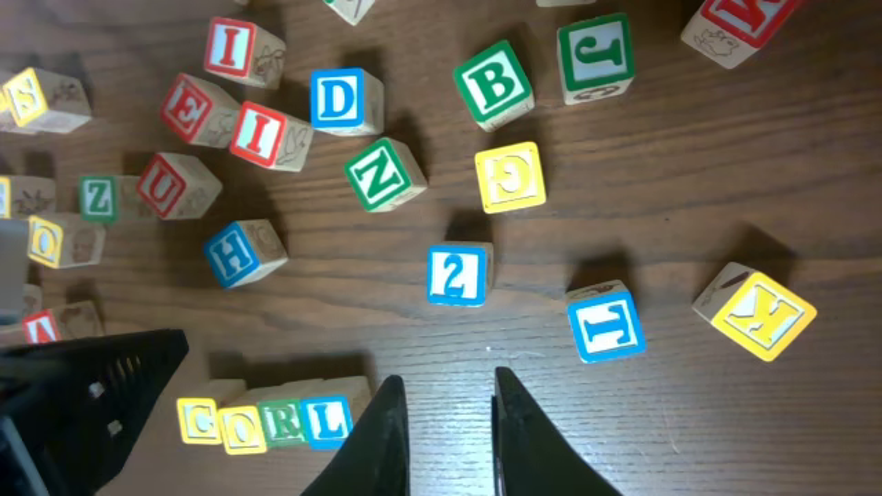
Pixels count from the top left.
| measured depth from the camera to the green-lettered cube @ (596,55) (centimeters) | 20.0 |
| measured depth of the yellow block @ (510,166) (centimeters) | 21.3 |
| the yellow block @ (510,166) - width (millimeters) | 29 |
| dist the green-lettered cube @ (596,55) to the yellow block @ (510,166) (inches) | 2.4 |
